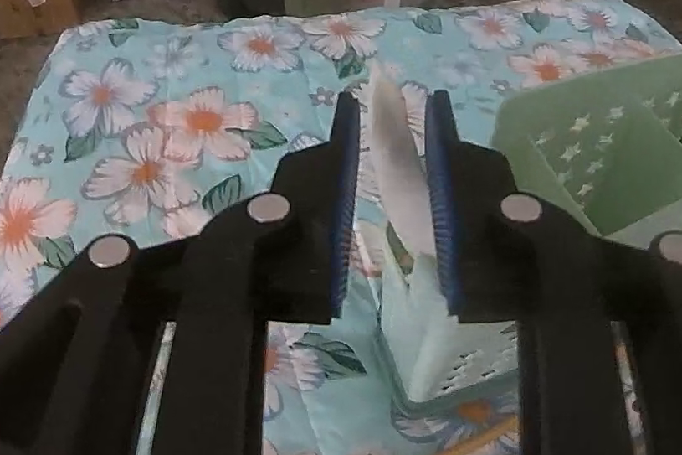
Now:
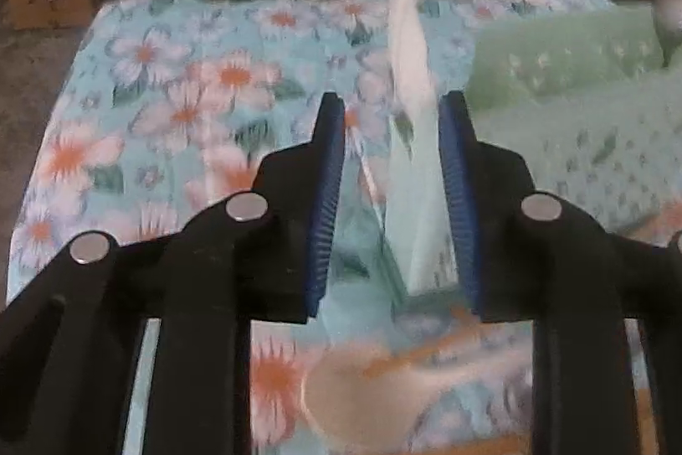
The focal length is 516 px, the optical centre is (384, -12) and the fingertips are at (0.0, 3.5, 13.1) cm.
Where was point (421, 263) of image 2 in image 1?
[423, 375]
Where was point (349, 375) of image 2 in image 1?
out of view
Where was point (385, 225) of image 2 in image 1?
[381, 313]
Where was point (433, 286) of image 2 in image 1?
[439, 394]
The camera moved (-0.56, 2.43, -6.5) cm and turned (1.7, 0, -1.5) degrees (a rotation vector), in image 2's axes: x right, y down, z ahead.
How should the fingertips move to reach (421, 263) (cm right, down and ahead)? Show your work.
In image 1: (423, 375)
Lens distortion: too large to triangulate
Depth: about 21.6 cm
Right of the camera: about 1.7 cm
Down from the camera: about 12.8 cm
Offset = (right, down, depth) - fingertips = (1.7, 12.8, 21.6) - (0.0, 3.5, 13.1) = (1.7, 9.3, 8.5) cm
Between the fingers? no
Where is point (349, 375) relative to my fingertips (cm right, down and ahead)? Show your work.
In image 1: out of view, so can't triangulate
Depth: about 18.4 cm
Right of the camera: about -1.6 cm
Down from the camera: about 17.5 cm
Offset = (right, down, depth) - fingertips = (-1.6, 17.5, 18.4) - (0.0, 3.5, 13.1) = (-1.6, 14.0, 5.3) cm
Between the fingers? no
